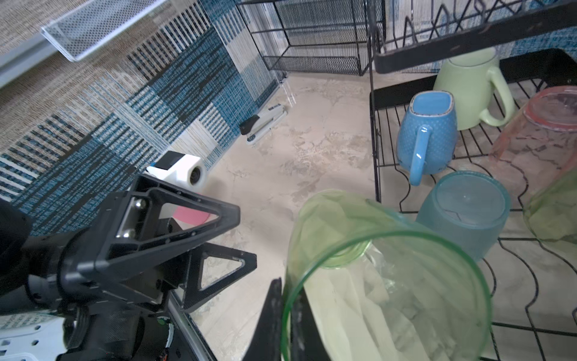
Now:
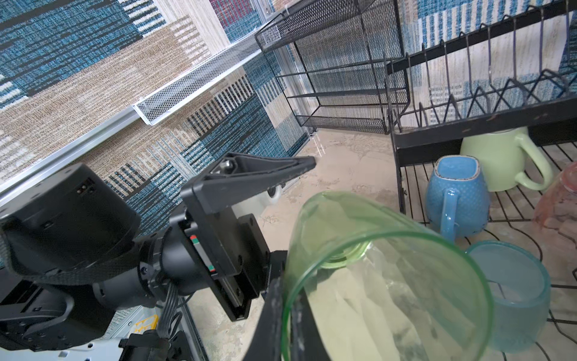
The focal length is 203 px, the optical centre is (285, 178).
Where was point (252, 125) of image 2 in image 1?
[212, 69]
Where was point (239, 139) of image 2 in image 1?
[199, 85]
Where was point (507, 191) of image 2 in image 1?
[470, 129]
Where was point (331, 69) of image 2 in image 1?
[301, 1]
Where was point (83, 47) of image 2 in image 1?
out of view
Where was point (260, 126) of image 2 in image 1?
[222, 69]
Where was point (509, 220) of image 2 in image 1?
[469, 156]
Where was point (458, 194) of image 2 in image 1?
[430, 131]
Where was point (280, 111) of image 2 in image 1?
[245, 52]
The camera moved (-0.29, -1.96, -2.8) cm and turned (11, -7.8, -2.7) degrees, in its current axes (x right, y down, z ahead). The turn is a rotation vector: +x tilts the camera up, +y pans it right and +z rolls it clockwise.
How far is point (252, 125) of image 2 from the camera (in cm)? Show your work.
In image 1: (212, 69)
Lens distortion: small, but non-square pixels can throw off triangulation
Depth by eye: about 73.3 cm
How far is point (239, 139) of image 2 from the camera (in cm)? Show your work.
In image 1: (199, 85)
Lens distortion: small, but non-square pixels can throw off triangulation
Depth by eye: about 71.3 cm
